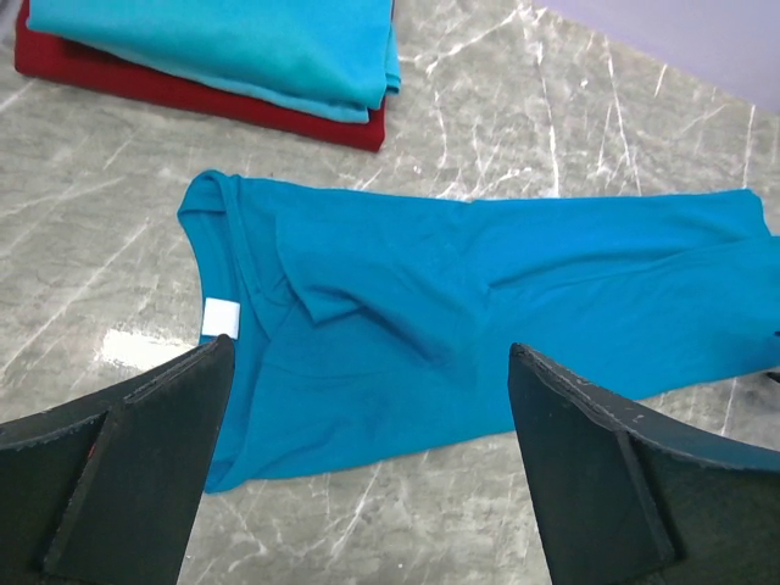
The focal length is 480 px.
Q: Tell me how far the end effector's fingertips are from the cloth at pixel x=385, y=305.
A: 21.6 centimeters.
